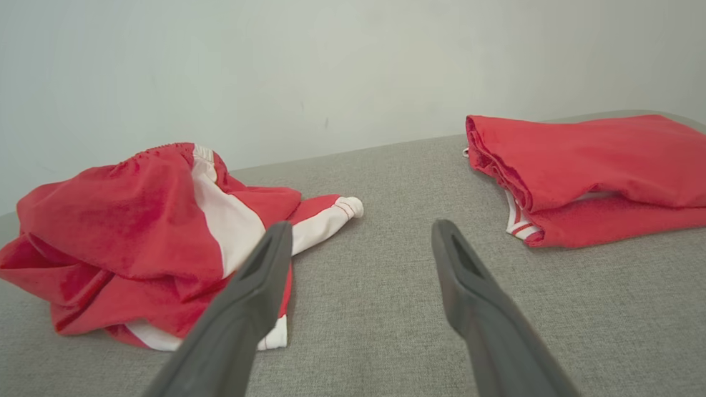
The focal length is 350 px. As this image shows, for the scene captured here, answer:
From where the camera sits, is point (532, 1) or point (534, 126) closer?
point (534, 126)

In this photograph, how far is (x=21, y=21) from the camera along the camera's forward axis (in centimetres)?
58.6

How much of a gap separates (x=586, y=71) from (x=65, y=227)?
0.66 metres

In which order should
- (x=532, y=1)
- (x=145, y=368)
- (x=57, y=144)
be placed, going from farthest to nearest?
(x=57, y=144)
(x=532, y=1)
(x=145, y=368)

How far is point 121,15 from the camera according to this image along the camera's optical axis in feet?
1.86

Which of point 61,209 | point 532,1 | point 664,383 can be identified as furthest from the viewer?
point 532,1

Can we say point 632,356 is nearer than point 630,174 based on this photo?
Yes

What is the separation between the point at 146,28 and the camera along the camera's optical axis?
0.57m

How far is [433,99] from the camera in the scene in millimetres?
574

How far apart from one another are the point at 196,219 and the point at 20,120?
674mm

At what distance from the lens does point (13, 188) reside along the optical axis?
0.74m

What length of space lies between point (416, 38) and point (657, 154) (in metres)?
0.38

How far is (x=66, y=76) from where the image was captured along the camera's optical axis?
621 mm

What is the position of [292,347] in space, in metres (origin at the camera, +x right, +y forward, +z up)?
(-0.036, 0.202, -0.087)

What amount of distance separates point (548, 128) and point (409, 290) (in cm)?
21.2

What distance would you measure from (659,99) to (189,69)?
2.501 ft

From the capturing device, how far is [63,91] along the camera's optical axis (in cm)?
63.4

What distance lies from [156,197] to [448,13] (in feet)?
1.54

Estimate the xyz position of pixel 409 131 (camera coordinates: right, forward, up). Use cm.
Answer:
(9.7, 60.1, 11.4)

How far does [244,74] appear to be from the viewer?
0.59m

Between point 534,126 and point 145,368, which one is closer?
point 145,368

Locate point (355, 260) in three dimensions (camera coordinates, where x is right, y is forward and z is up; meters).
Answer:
(0.002, 0.251, -0.045)

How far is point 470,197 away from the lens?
290mm
